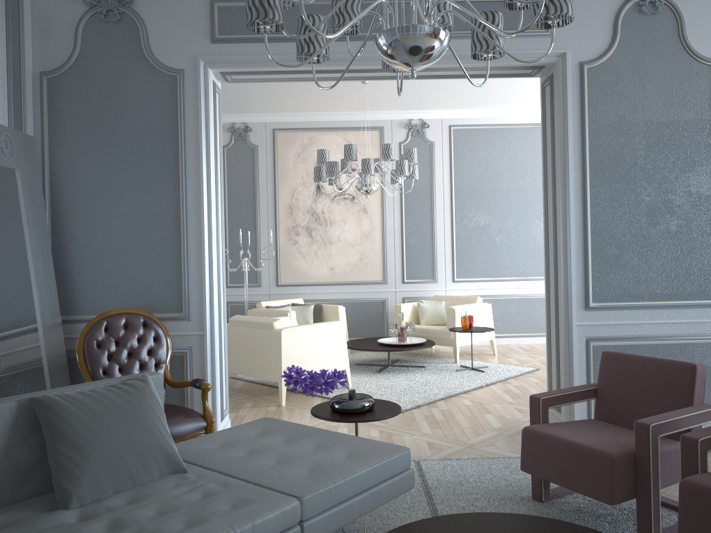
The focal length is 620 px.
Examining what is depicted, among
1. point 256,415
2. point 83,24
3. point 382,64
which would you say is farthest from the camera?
point 256,415

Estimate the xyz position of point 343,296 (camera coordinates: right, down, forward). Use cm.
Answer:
(-14, 35, 721)

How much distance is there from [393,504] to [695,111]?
2790mm

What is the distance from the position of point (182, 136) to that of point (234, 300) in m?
3.87

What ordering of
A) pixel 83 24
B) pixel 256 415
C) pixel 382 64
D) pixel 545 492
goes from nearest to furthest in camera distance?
pixel 382 64 < pixel 545 492 < pixel 83 24 < pixel 256 415

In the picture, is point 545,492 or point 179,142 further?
point 179,142

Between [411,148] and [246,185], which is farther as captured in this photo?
[246,185]

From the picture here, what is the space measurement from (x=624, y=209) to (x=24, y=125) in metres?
3.42

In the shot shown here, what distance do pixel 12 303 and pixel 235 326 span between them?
2113 mm

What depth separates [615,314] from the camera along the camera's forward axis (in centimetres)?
359

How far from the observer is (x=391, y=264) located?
7.21m

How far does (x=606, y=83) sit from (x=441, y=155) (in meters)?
3.67

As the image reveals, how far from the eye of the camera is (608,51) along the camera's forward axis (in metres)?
3.55

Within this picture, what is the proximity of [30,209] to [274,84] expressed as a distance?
3.14 m

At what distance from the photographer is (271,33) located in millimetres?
1913

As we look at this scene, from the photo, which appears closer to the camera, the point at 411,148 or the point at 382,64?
the point at 382,64

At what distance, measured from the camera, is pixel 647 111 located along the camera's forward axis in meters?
3.57

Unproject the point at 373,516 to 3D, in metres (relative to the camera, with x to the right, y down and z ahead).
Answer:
(0.07, 1.03, 2.56)

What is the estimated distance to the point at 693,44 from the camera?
3.57 meters

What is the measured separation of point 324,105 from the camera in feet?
22.2

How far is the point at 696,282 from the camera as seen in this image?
359cm

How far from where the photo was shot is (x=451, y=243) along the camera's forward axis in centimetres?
722

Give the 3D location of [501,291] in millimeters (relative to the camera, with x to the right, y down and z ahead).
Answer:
(1713, 289, 7239)
